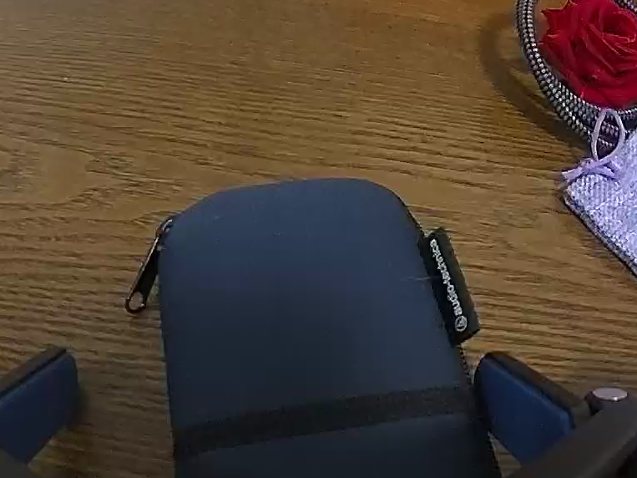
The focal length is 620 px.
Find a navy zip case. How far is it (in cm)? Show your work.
Position in the image: (312, 341)
Endpoints: (165, 382), (476, 330)
Span in pixels = √((476 - 165)² + (382 - 330)²) = 315 px
Actual span ≈ 7.2 cm
Depth = focal length · actual span / span in pixels = 620 · 7.2 / 315 = 14.2 cm
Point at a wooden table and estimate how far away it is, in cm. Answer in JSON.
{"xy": [112, 48], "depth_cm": 25.4}
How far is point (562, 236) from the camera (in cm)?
19.8
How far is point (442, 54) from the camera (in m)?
0.264
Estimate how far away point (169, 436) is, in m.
0.146
